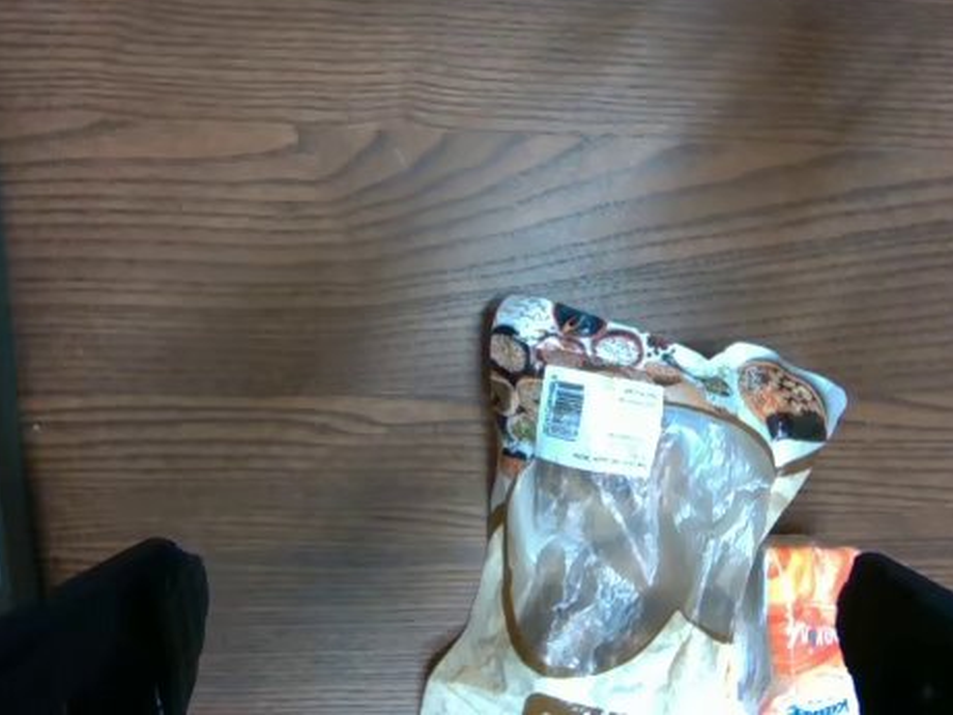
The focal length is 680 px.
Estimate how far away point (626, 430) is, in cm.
27.1
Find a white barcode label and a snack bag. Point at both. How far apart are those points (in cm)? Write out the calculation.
White barcode label: pixel (599, 417), depth ~ 27.1 cm
Snack bag: pixel (653, 434), depth ~ 27.1 cm
Offset in the image plane ~ 2.3 cm
Depth offset = 27.1 - 27.1 = 0.0 cm
Total distance = sqrt(offset in the image plane**2 + depth offset**2) = sqrt(2.3**2 + 0.0**2) = 2.3 cm
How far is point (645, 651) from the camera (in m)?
0.279
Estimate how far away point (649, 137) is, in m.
0.316
